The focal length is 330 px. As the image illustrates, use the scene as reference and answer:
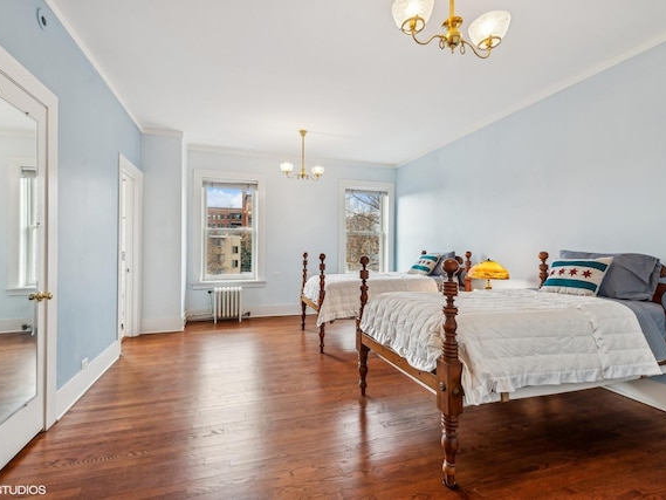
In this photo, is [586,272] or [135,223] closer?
[586,272]

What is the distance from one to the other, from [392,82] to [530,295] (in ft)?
7.60

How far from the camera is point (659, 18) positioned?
7.86 feet

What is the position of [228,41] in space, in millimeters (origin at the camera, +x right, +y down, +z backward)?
(-819, -1632, -2552)

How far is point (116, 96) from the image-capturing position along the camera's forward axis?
342 centimetres

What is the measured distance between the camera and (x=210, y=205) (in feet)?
17.9

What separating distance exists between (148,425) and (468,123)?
4722 mm

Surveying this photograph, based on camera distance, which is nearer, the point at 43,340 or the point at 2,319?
the point at 2,319

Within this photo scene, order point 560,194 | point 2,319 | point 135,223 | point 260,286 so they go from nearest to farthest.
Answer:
point 2,319 → point 560,194 → point 135,223 → point 260,286

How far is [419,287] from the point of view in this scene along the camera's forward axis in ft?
14.2

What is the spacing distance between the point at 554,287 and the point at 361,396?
1920mm

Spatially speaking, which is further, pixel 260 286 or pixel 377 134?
pixel 260 286

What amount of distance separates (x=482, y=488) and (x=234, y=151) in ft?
17.4

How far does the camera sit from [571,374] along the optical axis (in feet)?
6.36

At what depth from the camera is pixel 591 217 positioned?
121 inches

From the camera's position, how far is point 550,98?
3.46 metres

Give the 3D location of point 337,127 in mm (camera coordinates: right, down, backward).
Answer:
(56, -1647, -4405)

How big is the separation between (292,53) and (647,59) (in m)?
2.85

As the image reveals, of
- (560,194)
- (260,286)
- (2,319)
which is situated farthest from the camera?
(260,286)

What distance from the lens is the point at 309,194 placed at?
596cm

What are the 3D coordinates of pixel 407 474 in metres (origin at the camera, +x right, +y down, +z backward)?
(0.40, 1.21, -1.78)

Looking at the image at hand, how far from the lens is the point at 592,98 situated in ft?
10.1

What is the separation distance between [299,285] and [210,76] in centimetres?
365
